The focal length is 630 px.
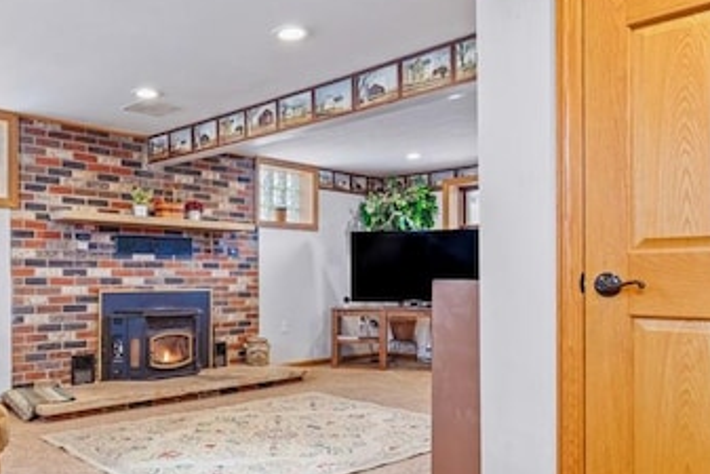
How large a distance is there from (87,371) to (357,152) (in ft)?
10.8

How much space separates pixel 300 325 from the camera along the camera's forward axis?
672 cm

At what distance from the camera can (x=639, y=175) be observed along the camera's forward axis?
1.97 metres

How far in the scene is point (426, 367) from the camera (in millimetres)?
6679

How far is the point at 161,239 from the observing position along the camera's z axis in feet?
18.0

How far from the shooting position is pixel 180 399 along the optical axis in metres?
4.69

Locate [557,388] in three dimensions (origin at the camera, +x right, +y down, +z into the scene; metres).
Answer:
(0.60, 0.47, 2.05)

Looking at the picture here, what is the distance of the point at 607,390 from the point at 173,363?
413 cm

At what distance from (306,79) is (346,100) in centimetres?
29

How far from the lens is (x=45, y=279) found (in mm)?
4664

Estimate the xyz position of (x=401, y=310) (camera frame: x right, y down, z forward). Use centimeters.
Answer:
(43, 77, 664)

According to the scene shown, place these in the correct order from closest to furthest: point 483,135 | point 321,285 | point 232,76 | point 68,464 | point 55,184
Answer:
1. point 483,135
2. point 68,464
3. point 232,76
4. point 55,184
5. point 321,285

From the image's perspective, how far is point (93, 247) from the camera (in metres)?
5.01

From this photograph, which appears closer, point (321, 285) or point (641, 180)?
point (641, 180)

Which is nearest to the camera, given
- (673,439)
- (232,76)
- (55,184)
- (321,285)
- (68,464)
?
(673,439)

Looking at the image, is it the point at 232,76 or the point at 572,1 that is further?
the point at 232,76

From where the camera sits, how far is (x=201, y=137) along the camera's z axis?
503cm

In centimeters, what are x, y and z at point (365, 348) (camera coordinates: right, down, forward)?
(8, 130, 737)

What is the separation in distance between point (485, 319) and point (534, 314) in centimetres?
17

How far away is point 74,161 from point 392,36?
9.47 ft

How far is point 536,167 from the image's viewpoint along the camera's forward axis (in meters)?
2.15

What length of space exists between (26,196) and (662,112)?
4.26m

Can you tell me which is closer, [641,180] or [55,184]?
[641,180]
